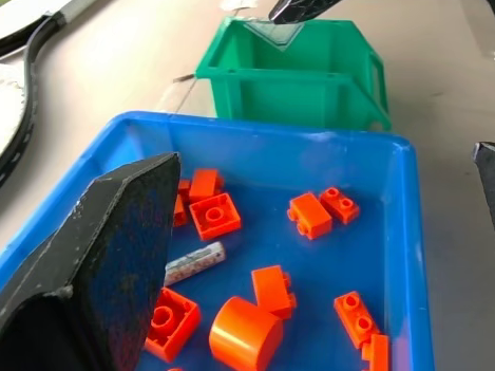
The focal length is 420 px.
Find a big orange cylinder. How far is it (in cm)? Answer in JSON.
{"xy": [245, 335], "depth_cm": 21.3}
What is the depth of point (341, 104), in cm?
33.6
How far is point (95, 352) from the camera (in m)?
0.06
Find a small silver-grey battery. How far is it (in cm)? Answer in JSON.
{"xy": [201, 259], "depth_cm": 26.6}
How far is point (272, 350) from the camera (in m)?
0.23
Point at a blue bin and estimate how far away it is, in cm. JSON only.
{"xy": [318, 359], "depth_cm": 23.0}
